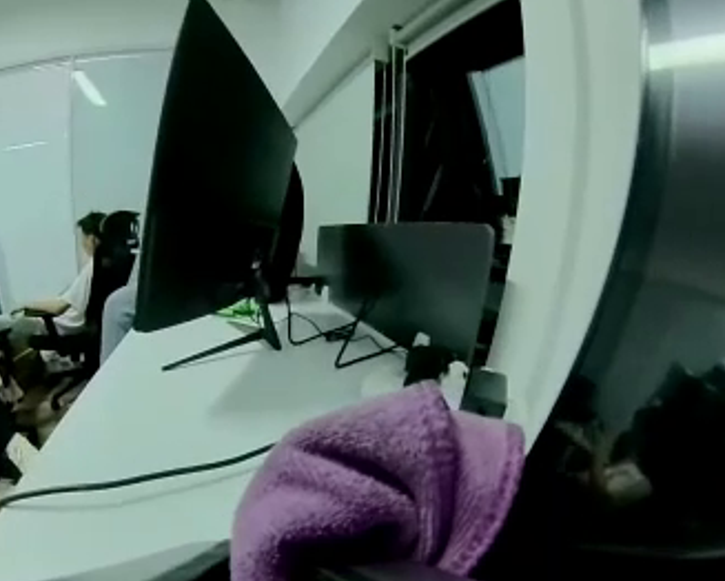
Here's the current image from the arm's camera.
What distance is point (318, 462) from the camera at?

It's 0.09 m away.

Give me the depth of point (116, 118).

Point (116, 118) sits about 2.02 m away.

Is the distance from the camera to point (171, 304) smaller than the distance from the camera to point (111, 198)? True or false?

True

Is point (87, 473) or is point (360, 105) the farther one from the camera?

Point (360, 105) is more distant.

